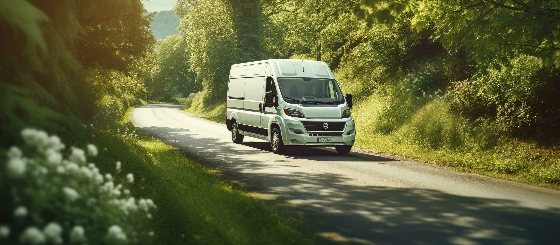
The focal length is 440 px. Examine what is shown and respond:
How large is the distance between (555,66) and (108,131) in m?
11.7

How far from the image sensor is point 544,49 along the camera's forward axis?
1034 cm

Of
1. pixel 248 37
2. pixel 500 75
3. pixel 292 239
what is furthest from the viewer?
pixel 248 37

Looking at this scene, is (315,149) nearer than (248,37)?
Yes

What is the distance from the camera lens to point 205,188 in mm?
7598

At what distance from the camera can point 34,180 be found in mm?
2703

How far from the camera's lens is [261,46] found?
121 feet

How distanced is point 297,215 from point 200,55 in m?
33.8

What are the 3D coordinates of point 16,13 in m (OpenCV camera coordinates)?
(-1.84, -0.76, 3.06)

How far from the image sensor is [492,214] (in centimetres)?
622

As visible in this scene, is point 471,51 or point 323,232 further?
point 471,51

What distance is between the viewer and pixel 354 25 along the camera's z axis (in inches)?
991

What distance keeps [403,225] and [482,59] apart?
7.32m

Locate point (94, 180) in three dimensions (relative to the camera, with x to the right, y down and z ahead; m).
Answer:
(-1.42, 0.44, 3.35)

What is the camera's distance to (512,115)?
39.0ft

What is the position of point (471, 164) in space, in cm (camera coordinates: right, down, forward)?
(468, 103, 1068)

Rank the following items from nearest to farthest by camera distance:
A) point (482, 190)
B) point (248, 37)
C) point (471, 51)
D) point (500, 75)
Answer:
point (482, 190), point (500, 75), point (471, 51), point (248, 37)

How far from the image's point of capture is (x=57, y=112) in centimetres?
407

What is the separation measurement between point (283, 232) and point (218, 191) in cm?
247

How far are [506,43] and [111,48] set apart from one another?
12097 millimetres

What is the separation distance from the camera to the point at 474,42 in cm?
1209

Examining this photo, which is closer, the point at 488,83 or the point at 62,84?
the point at 62,84

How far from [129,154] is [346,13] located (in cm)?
1884
